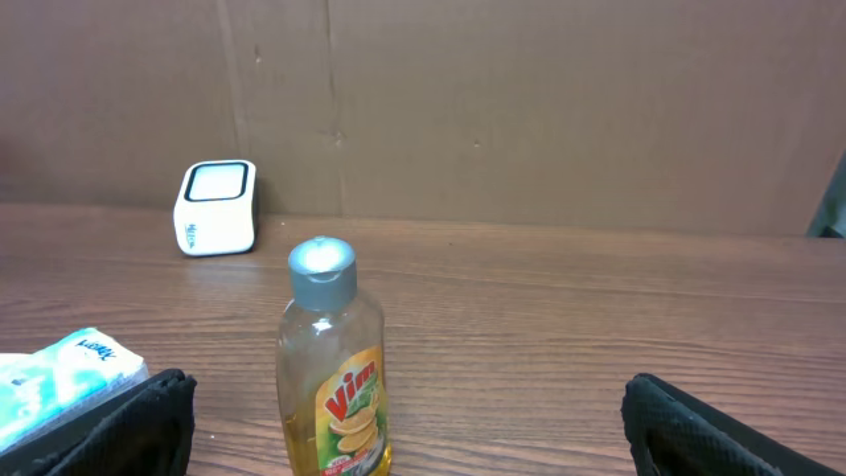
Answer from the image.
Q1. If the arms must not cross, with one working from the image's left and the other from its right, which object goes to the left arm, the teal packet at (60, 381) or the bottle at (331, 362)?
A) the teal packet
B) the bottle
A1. A)

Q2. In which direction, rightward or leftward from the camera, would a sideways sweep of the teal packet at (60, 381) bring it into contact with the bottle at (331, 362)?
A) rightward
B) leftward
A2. A)

